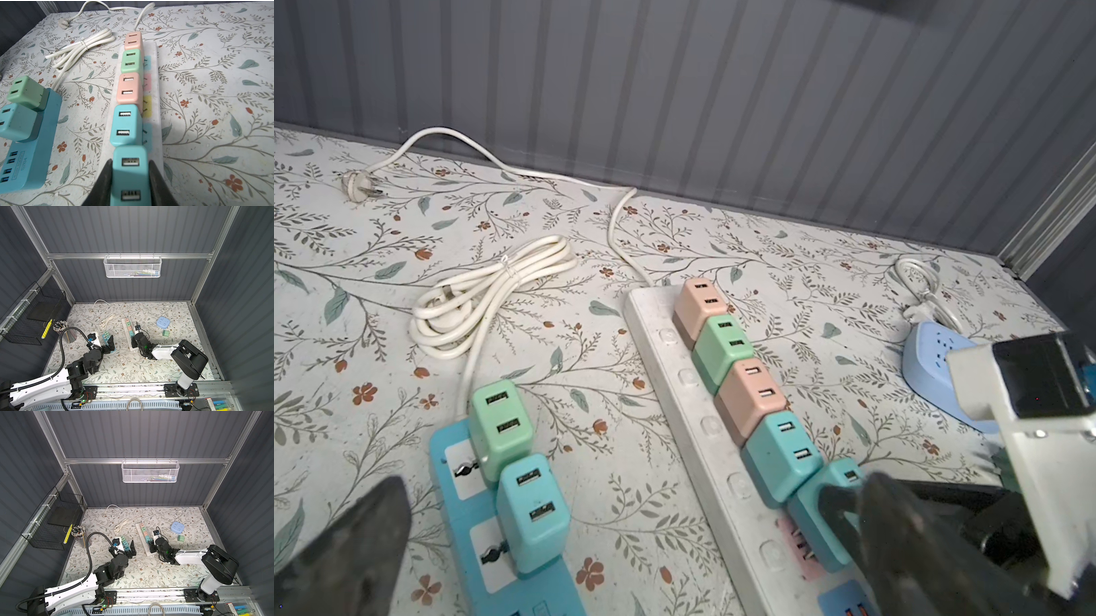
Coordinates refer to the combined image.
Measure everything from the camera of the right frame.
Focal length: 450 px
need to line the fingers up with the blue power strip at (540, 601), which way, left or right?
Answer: left
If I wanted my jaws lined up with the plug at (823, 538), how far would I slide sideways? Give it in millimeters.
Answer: right 115 mm
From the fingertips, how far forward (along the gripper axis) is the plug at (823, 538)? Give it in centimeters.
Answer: about 10.4 cm
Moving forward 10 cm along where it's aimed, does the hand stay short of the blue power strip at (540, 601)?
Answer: no
